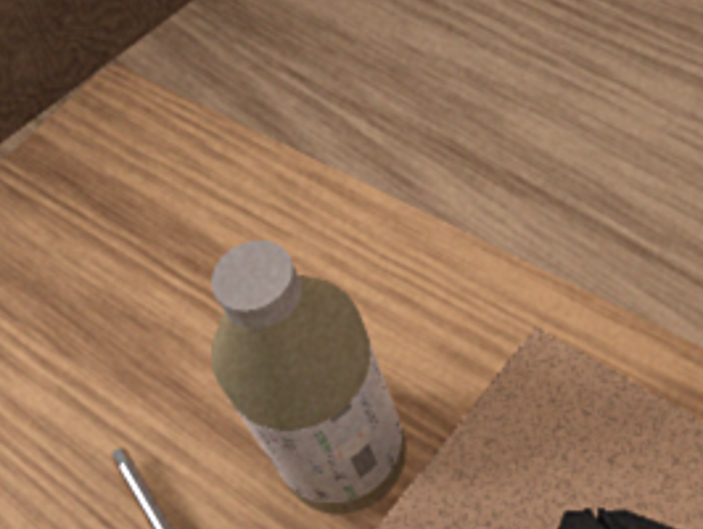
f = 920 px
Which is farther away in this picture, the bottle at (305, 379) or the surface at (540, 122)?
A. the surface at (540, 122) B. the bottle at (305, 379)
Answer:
A
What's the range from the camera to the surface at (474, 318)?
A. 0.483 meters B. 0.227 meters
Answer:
A
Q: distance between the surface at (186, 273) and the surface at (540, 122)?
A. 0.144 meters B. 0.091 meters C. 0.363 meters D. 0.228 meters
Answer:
D
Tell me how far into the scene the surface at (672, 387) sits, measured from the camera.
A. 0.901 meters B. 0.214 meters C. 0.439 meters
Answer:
C
